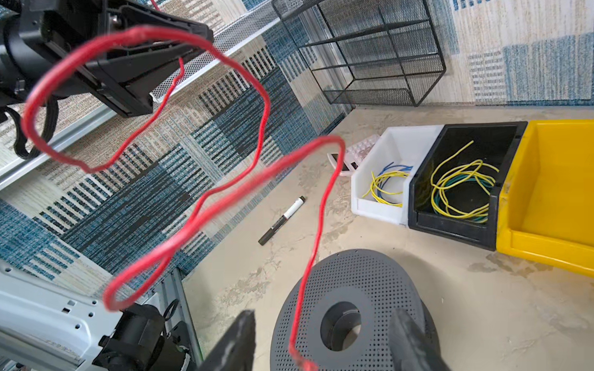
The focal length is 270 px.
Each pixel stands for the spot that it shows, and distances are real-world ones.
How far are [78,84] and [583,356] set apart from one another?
0.494 meters

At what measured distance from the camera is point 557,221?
0.317 meters

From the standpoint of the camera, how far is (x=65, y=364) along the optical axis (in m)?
0.422

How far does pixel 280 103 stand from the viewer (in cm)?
85.0

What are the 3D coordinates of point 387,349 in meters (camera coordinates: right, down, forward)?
(0.096, 0.159, 0.279)

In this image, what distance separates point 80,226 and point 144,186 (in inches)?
5.99

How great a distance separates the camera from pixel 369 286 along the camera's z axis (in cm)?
34.0

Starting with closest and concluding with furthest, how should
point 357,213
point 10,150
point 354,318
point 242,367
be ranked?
point 242,367 < point 354,318 < point 357,213 < point 10,150

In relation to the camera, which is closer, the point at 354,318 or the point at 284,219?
the point at 354,318

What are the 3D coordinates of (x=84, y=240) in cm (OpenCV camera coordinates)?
(-49.7, 11.9, 69.6)

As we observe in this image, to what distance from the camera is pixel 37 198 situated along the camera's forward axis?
25.18 inches

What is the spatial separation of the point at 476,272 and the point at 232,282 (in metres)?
0.476

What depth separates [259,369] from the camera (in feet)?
1.417

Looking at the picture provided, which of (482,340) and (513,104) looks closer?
(482,340)

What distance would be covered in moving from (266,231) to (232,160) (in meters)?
0.250

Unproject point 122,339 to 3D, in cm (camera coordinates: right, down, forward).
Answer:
(-25.2, 21.0, 43.1)

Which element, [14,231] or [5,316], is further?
[14,231]

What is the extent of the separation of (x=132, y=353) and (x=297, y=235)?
0.321 meters

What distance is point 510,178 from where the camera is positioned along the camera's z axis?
1.013ft

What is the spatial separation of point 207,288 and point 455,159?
0.585 meters

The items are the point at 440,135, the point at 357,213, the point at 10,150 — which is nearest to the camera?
the point at 440,135

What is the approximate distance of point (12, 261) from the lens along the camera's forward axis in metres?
0.643

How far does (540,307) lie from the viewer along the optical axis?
10.89 inches
